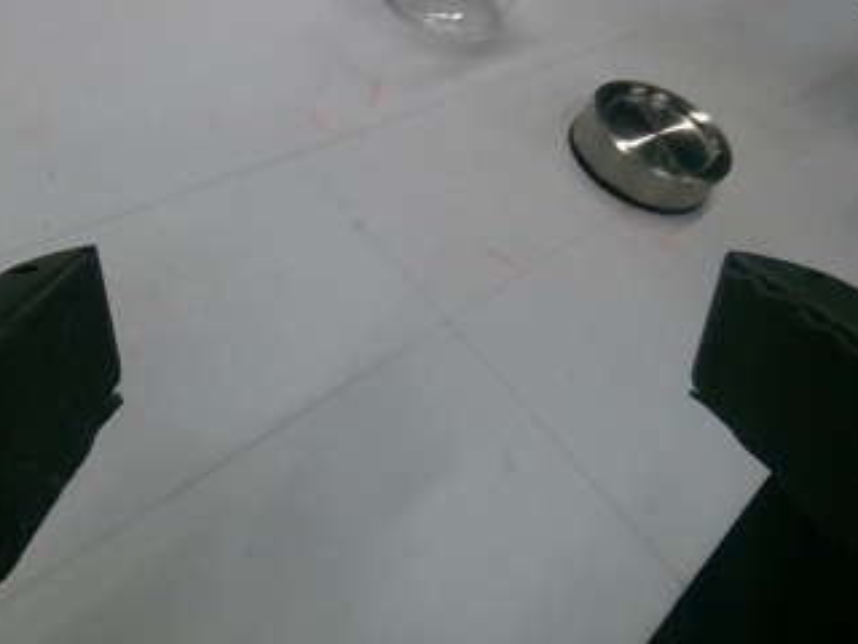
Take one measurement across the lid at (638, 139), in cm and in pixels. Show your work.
Physical size ≈ 6.8 cm
Opposite edges: (587, 105), (714, 190)
Size in the image = sqrt((714 - 587)^2 + (190 - 105)^2) = 153 px
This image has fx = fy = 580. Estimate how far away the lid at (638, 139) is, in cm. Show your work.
Depth = focal length * physical size / size in the image = 580 * 6.8 / 153 = 25.8 cm
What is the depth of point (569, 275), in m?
0.230
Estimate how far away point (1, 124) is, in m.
0.204
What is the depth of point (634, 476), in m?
0.186
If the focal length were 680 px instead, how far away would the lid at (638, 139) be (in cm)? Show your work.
Depth = focal length * physical size / size in the image = 680 * 6.8 / 153 = 30.2 cm
